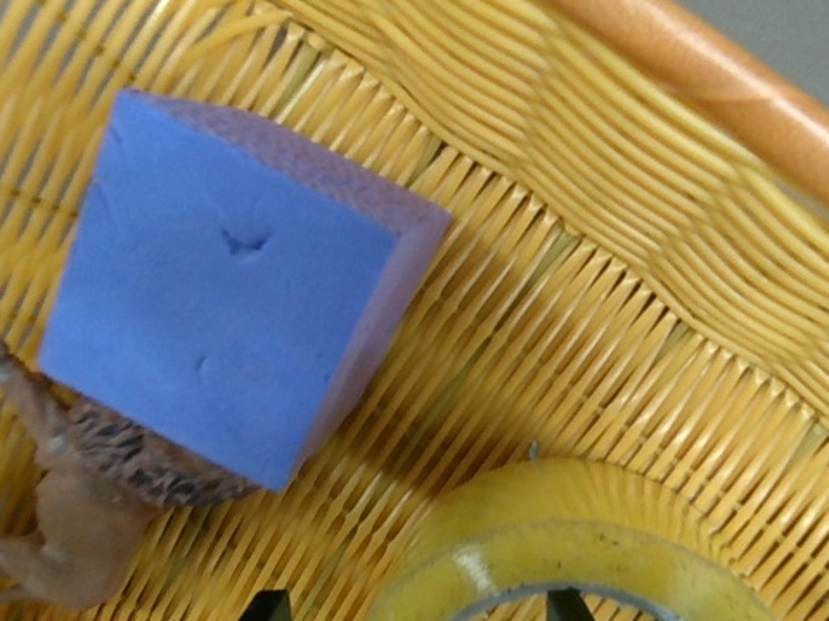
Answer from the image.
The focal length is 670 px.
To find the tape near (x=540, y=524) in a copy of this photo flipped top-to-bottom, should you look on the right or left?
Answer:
right
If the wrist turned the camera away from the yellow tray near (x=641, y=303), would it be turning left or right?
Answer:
left
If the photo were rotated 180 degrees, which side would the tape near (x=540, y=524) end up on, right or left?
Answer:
left
